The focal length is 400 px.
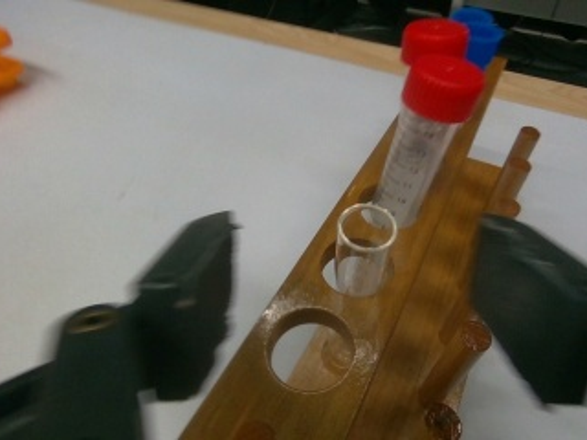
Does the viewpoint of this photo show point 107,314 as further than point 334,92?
No

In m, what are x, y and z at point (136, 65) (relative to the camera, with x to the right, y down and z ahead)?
(-0.155, -0.154, 0.403)

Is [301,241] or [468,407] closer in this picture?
[468,407]

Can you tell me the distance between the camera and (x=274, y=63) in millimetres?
394

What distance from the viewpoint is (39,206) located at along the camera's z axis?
0.271 metres

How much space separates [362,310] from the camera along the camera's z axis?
0.364 ft

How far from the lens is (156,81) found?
0.378 metres

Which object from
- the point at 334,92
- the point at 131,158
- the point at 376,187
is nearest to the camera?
the point at 376,187

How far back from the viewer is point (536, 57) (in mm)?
1651

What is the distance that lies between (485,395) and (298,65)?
32.4cm

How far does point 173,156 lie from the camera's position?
30.1 cm

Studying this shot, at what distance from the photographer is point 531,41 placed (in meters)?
1.746

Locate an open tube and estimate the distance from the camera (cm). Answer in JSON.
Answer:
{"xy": [364, 252], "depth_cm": 9.8}

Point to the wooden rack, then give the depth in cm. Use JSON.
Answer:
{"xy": [402, 303], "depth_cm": 11.3}

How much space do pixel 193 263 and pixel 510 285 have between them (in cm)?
6.2

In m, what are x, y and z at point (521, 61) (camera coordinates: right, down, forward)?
(0.975, -0.677, 1.642)

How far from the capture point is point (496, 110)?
1.059 feet

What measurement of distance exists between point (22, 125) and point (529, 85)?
0.465 m

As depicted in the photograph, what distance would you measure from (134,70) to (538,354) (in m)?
0.417
